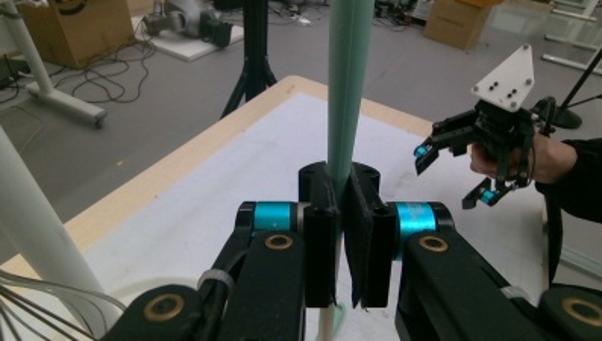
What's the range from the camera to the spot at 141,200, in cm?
46.5 cm
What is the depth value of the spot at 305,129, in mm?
630 mm
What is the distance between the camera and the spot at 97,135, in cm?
151.7 cm
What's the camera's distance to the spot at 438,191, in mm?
534 mm
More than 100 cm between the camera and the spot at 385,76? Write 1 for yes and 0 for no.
1
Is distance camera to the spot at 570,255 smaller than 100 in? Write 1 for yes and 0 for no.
1
